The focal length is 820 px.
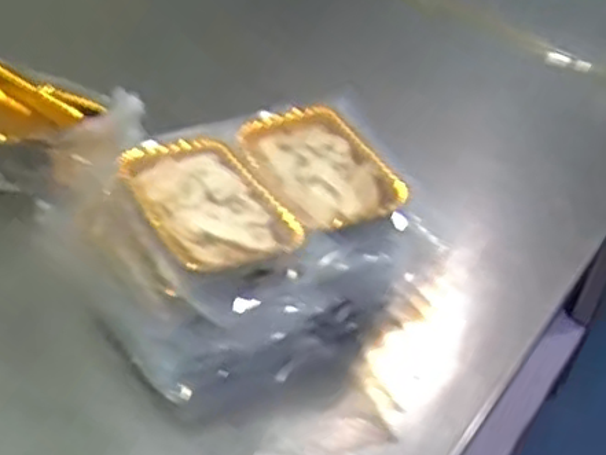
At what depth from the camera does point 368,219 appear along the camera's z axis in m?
0.806

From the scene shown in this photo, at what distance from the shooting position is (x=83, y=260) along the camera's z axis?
0.793 m

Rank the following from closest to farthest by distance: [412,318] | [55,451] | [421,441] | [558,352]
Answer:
[55,451] → [421,441] → [412,318] → [558,352]

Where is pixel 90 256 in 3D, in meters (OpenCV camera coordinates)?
(-0.205, 0.028, 0.783)

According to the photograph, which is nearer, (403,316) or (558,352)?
(403,316)

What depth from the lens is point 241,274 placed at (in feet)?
2.365

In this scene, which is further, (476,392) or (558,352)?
(558,352)

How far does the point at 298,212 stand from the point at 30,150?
310mm

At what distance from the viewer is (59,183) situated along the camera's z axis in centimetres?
88.7

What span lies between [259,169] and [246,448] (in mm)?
284

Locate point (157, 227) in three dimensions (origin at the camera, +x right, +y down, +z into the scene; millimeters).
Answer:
(-131, 0, 733)

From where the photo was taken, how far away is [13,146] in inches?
34.52

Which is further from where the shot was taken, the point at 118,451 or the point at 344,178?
the point at 344,178

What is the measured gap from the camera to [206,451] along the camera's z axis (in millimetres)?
696

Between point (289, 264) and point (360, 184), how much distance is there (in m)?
0.146

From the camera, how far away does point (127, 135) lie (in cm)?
100.3

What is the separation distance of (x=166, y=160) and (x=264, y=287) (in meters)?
0.195

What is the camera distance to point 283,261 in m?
0.736

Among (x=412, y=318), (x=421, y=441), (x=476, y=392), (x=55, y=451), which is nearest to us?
(x=55, y=451)

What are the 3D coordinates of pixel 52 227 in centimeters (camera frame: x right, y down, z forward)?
(-25.4, 0.0, 82.3)

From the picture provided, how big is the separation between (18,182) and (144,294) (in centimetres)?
26.8

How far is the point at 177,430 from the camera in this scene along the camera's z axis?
70.6cm
